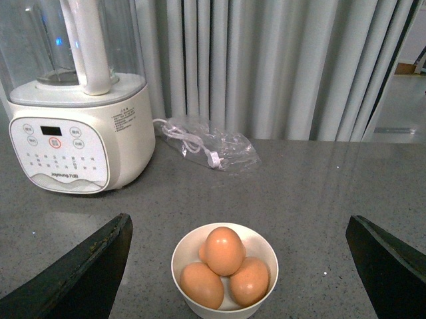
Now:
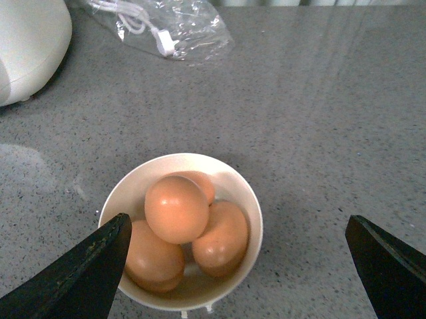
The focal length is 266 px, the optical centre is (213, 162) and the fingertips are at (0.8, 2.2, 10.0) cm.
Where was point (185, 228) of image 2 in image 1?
[227, 262]
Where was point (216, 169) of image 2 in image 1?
[247, 234]
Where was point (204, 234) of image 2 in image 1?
[238, 271]
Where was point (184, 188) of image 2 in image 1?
[230, 234]
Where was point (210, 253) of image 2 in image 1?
[242, 283]
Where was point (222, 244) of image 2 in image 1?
[250, 279]
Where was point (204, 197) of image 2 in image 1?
[241, 244]
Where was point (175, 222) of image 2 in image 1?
[222, 255]
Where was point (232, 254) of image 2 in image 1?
[256, 288]
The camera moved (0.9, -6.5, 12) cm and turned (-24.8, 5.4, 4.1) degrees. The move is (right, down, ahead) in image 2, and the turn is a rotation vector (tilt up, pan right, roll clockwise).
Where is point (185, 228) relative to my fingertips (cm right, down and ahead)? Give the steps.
In image 1: (227, 262)
Lens distortion: small
Corrected for the turn = (227, 262) rotated by (24.8, -5.4, -4.1) degrees = (204, 142)
Parallax in y = 142 − 228 = -86 px
Pixels from centre = 142 − 162 = -20 px
Depth = (focal length × move down − pixels from centre × move ahead) ÷ parallax = (266 × (-6.5) − (-20) × 12) ÷ (-86) = (-1729 − (-240)) ÷ (-86) = -1489 ÷ (-86) = 17.3 cm
Right of the camera = (x − centre x) × depth ÷ focal length = (185 − 213) × 17.3 ÷ 266 = -1.8 cm
Down from the camera = (y − centre y) × depth ÷ focal length = (228 − 162) × 17.3 ÷ 266 = 4.3 cm
From the fingertips = (right, down, depth) − fingertips = (-1.8, 4.3, 17.3) − (0.8, 2.2, 10.0) = (-2.6, 2.1, 7.3) cm
If I closed now, would that point be between the fingertips? no
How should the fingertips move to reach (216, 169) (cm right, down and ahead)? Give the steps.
In image 1: (247, 234)
Lens distortion: small
Corrected for the turn = (247, 234) rotated by (24.8, -5.4, -4.1) degrees = (222, 115)
Parallax in y = 115 − 169 = -54 px
Pixels from centre = 115 − 162 = -47 px
Depth = (focal length × move down − pixels from centre × move ahead) ÷ parallax = (266 × (-6.5) − (-47) × 12) ÷ (-54) = (-1729 − (-564)) ÷ (-54) = -1165 ÷ (-54) = 21.6 cm
Right of the camera = (x − centre x) × depth ÷ focal length = (216 − 213) × 21.6 ÷ 266 = 0.2 cm
Down from the camera = (y − centre y) × depth ÷ focal length = (169 − 162) × 21.6 ÷ 266 = 0.6 cm
From the fingertips = (right, down, depth) − fingertips = (0.2, 0.6, 21.6) − (0.8, 2.2, 10.0) = (-0.6, -1.6, 11.6) cm
If I closed now, would that point be between the fingertips? no
